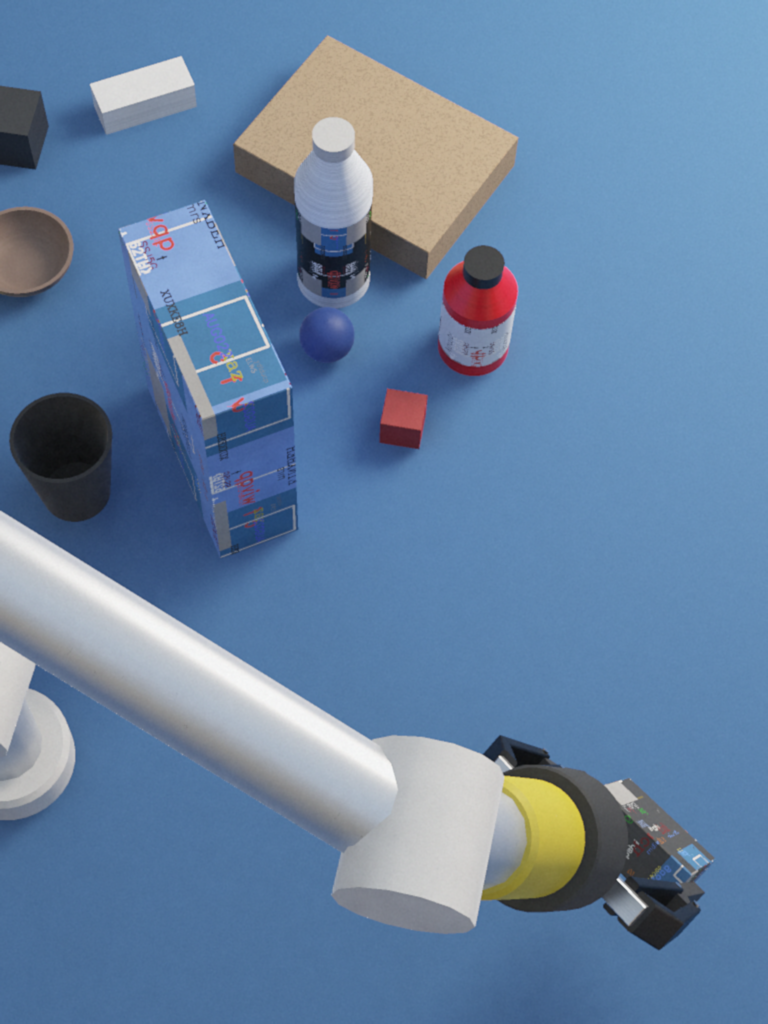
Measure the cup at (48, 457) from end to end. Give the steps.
Real span ~ 6.9 cm
Edge pixels: (13, 457), (111, 457)
Apparent span = 111 - 13 = 98 px
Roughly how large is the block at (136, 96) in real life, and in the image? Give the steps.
Real span ~ 8.1 cm
Edge pixels: (96, 109), (191, 80)
Apparent span = sqrt((191 - 96)**2 + (109 - 80)**2) = 99 px
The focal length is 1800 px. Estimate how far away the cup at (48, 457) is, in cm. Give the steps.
Distance from the camera = focal length * real span / apparent span = 1800 * 6.9 / 98 = 126.7 cm
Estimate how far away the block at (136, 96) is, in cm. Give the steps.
Distance from the camera = focal length * real span / apparent span = 1800 * 8.1 / 99 = 147.3 cm
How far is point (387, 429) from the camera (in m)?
1.346
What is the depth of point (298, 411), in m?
1.378
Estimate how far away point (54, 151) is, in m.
1.478
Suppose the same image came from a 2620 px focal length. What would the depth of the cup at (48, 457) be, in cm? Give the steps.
Distance from the camera = focal length * real span / apparent span = 2620 * 6.9 / 98 = 184.5 cm
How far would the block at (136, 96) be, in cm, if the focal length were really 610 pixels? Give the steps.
Distance from the camera = focal length * real span / apparent span = 610 * 8.1 / 99 = 49.9 cm
